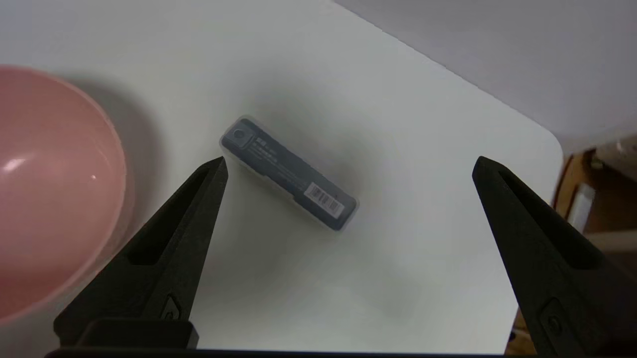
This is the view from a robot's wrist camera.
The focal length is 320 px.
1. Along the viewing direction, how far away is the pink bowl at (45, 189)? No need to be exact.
24 centimetres.
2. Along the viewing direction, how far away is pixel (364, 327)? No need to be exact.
27 centimetres.
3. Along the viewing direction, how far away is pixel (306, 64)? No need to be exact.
32 centimetres.
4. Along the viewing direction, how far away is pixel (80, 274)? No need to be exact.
17 centimetres.
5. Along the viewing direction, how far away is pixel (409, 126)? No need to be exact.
33 centimetres.
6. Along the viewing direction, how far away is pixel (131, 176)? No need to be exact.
22 centimetres.
